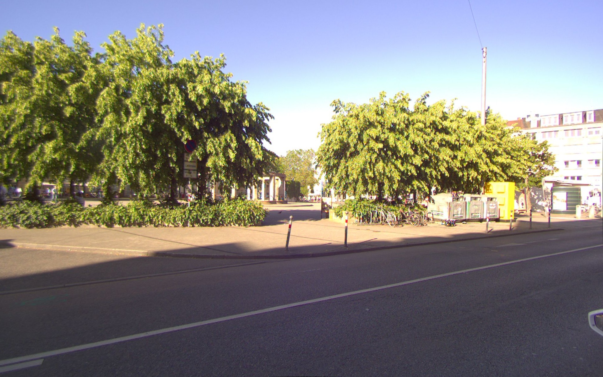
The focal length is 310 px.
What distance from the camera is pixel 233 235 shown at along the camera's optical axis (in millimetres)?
10802

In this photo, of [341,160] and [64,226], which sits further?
[341,160]

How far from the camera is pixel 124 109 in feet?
40.0

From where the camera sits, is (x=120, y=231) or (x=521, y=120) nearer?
(x=120, y=231)

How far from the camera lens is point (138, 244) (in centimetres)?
869

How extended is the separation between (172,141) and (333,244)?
26.4 feet

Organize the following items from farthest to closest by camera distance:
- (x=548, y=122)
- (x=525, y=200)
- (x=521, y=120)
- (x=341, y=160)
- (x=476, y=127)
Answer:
(x=521, y=120) > (x=548, y=122) > (x=525, y=200) > (x=476, y=127) > (x=341, y=160)

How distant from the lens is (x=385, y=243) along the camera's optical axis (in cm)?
995

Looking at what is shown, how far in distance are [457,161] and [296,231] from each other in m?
10.9

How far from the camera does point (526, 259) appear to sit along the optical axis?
24.4 ft

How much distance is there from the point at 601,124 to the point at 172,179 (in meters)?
82.1

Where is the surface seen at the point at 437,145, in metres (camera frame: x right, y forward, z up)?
(7.66, 17.74, 2.48)

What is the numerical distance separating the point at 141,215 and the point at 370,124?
11491 mm

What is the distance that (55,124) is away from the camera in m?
11.4

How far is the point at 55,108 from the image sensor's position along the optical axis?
11645 millimetres

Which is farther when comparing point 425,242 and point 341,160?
point 341,160

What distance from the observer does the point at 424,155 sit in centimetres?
1669

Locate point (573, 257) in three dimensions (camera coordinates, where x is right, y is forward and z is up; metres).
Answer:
(6.69, 7.69, -1.59)

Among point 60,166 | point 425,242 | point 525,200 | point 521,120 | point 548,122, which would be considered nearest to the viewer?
point 425,242

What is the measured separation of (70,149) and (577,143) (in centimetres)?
8464

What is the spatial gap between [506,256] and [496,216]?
1373 cm

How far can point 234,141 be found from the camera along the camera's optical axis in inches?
514

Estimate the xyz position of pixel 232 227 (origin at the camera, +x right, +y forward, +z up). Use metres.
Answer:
(-2.96, 12.77, -1.46)
